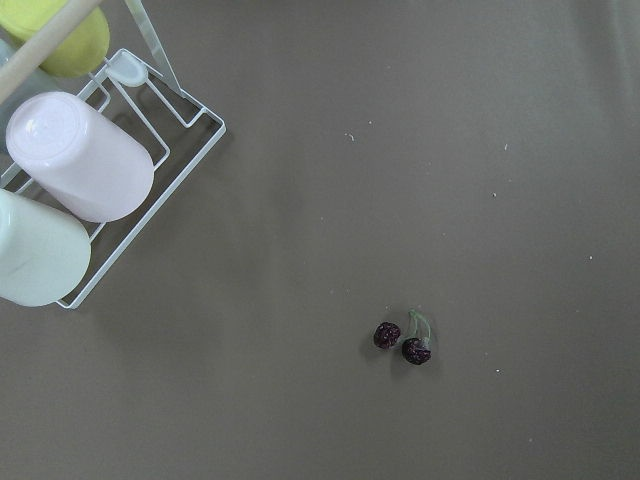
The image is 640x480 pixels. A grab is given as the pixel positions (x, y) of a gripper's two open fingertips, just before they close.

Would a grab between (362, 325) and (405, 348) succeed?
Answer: No

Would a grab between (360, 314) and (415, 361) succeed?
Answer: No

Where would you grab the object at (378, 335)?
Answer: [[383, 359], [385, 311]]

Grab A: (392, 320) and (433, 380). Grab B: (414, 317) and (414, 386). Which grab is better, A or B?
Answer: B

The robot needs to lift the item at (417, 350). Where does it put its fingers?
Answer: [[410, 375], [417, 327]]

